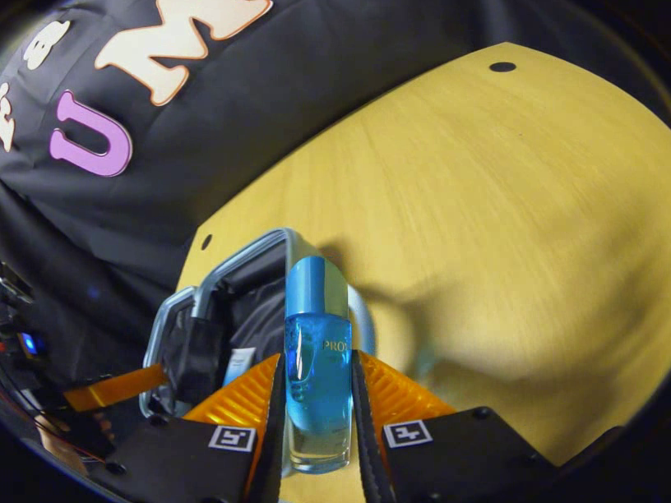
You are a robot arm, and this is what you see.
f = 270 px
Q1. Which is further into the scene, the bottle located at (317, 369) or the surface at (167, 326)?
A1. surface at (167, 326)

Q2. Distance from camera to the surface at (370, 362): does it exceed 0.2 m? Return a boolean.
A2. False

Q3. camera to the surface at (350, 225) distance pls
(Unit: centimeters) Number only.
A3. 35.2

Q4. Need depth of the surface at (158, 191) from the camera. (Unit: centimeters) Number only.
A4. 61.6

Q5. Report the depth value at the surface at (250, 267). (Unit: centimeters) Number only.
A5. 36.3

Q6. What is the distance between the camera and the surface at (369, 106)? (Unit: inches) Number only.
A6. 19.4

